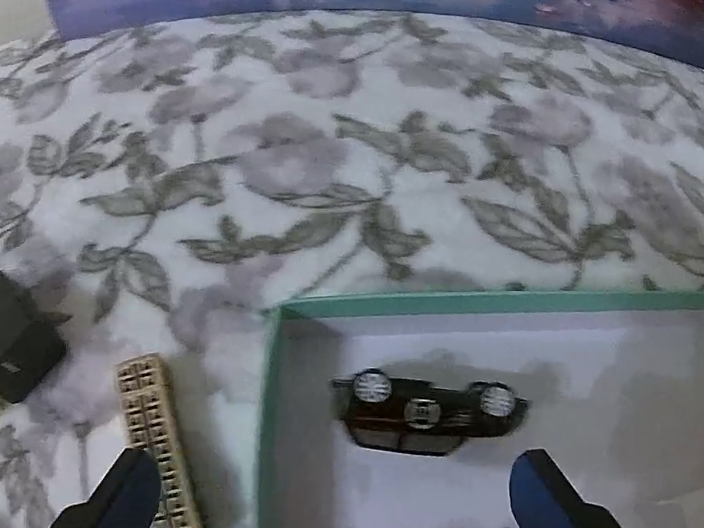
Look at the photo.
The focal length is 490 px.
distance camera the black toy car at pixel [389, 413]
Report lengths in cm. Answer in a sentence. The distance between the lens and the black toy car at pixel [389, 413] is 16.7 cm.
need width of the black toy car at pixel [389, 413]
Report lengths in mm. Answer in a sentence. Side to side, the width of the black toy car at pixel [389, 413] is about 25 mm.
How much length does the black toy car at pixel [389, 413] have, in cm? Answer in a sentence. At its longest, the black toy car at pixel [389, 413] measures roughly 6.6 cm.
